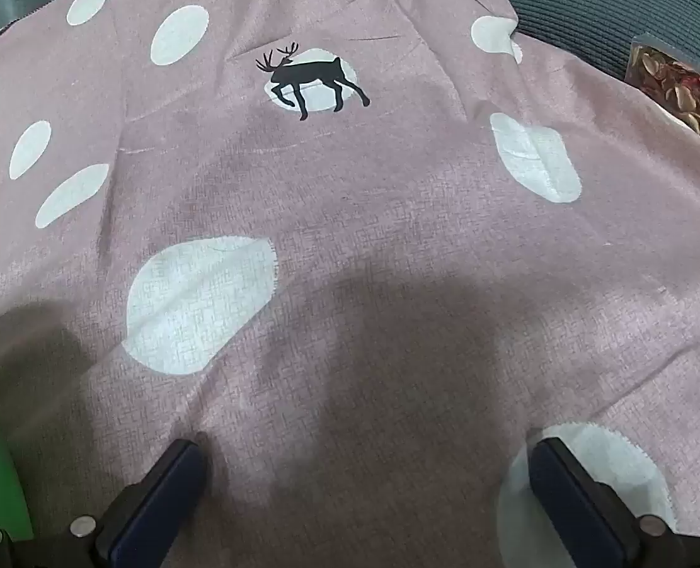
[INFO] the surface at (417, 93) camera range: 25.5 centimeters
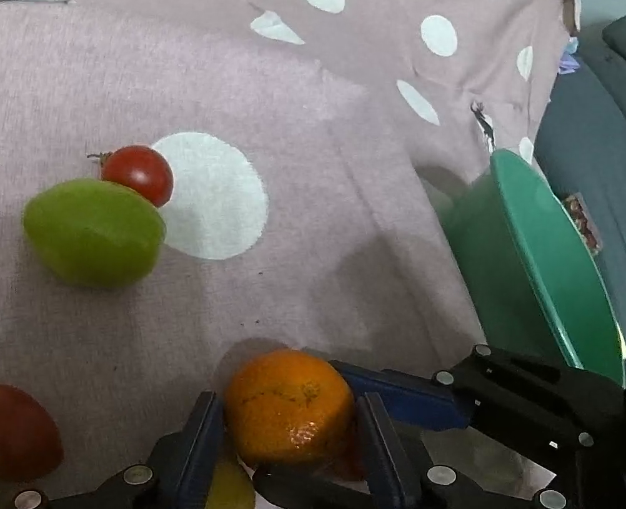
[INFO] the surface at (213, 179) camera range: 18.0 centimeters
